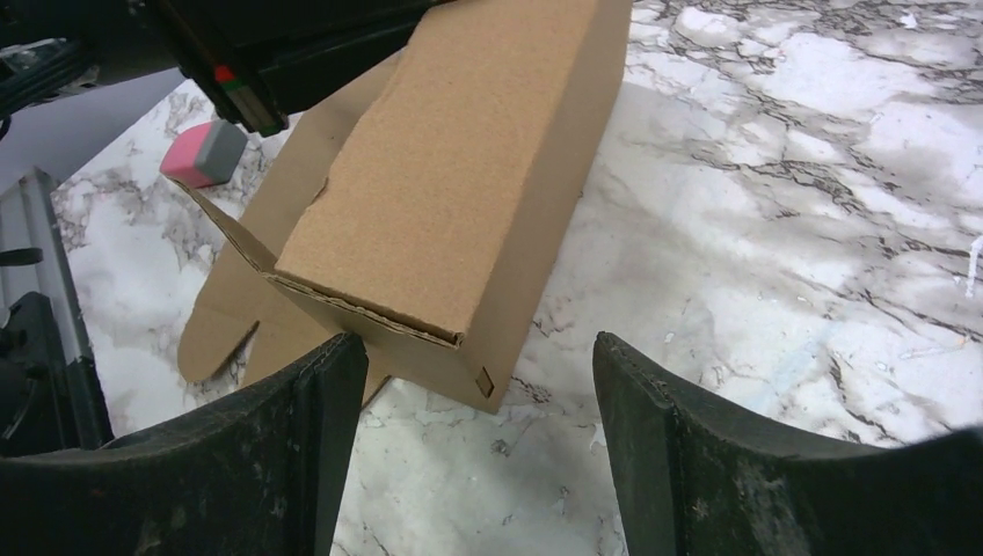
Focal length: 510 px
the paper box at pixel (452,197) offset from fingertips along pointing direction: 1.3 centimeters.
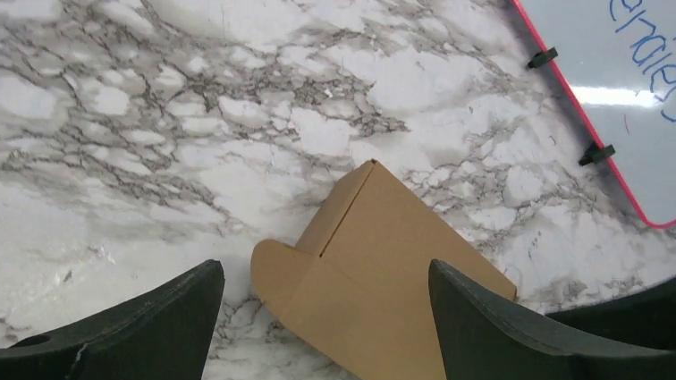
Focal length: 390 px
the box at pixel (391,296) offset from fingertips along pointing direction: 5.0 centimeters.
